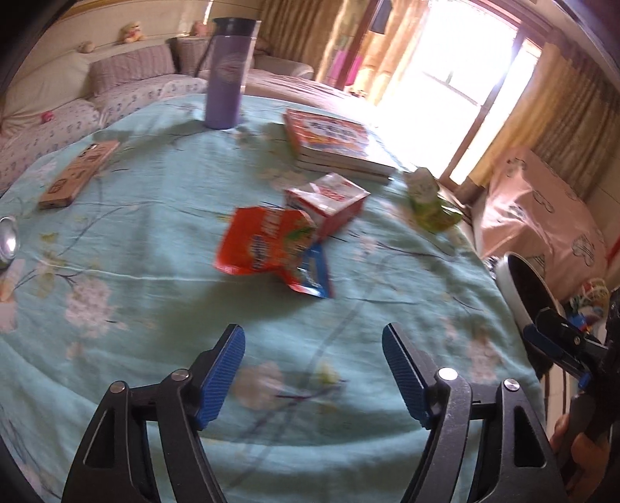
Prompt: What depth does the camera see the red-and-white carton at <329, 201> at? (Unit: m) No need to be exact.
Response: 0.22

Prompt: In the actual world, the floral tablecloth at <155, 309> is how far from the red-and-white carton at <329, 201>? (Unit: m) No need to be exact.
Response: 0.17

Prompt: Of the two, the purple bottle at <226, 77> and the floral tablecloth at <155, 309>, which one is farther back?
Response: purple bottle

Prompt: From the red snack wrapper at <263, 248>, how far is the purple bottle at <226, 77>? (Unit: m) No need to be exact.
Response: 0.30

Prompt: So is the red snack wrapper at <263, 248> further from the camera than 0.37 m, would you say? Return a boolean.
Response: false

